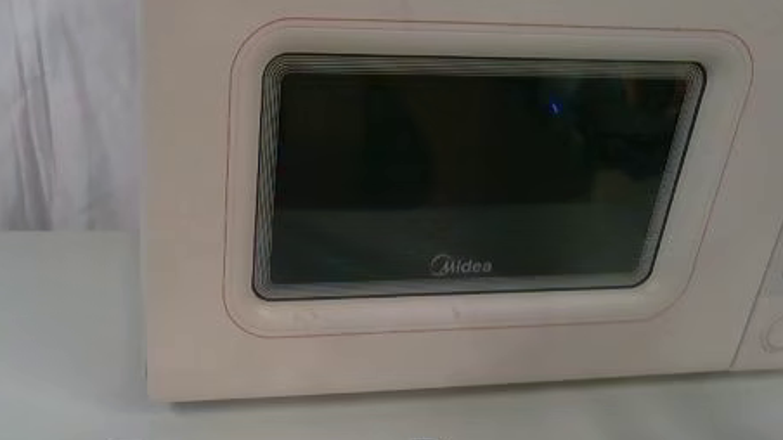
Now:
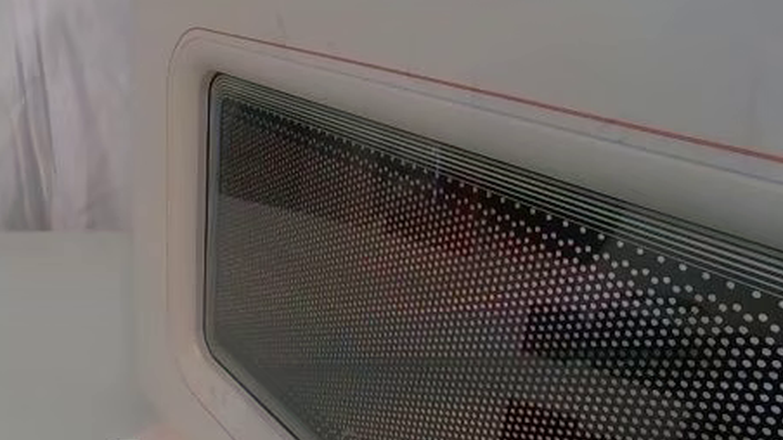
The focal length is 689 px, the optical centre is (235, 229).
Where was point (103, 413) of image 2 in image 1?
[106, 411]
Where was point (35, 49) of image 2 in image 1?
[36, 48]
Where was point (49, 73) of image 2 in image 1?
[50, 72]
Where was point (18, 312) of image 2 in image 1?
[19, 311]
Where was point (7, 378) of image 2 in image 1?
[10, 377]
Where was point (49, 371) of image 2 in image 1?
[51, 370]
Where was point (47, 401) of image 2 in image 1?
[50, 399]
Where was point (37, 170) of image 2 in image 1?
[37, 169]
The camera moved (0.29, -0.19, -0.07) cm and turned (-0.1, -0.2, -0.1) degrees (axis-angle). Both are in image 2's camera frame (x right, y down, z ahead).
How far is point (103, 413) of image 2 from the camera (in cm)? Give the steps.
In image 1: (106, 411)
Lens distortion: small
Without the rotation = (106, 411) rotated by (0.1, 0.2, 0.1) degrees = (108, 409)
Shift in x = 108 - 103 = 5 px, too small to triangulate
Estimated depth ≈ 39.0 cm
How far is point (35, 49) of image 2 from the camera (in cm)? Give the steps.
In image 1: (36, 48)
Lens distortion: small
Without the rotation = (36, 48) rotated by (0.1, 0.2, 0.1) degrees = (39, 47)
Shift in x = 39 - 35 = 4 px, too small to triangulate
Estimated depth ≈ 64.4 cm
